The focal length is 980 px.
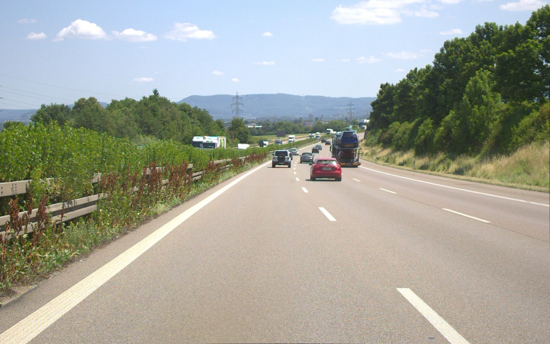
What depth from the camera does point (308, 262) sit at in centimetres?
1405

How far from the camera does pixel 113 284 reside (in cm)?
1141

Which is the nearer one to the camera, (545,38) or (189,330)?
(189,330)

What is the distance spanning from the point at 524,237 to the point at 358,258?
5.60 meters

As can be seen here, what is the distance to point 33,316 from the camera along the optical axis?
30.0 ft

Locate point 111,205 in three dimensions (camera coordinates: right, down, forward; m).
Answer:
(-3.03, 0.68, 18.41)

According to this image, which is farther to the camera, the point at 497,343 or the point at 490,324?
the point at 490,324

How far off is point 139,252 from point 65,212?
1529mm

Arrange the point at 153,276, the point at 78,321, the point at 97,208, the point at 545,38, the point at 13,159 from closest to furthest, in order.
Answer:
the point at 78,321 < the point at 153,276 < the point at 13,159 < the point at 97,208 < the point at 545,38

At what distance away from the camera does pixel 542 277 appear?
12.7 meters

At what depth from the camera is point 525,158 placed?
69.7 meters

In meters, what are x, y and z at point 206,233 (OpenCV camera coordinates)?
(-1.28, 1.24, 18.88)

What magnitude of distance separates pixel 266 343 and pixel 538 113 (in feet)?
238

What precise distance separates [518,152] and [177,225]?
58.4 m

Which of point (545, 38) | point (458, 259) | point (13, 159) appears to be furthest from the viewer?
point (545, 38)

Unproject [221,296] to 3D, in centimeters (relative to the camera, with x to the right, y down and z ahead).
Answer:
(-55, 137, 1056)

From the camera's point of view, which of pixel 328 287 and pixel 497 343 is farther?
pixel 328 287

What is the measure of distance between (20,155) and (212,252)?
11.5 ft

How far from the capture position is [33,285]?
11.2 m

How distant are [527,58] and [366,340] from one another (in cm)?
7354

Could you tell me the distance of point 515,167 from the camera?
220ft

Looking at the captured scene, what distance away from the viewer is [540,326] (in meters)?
8.96

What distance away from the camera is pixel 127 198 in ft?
65.3
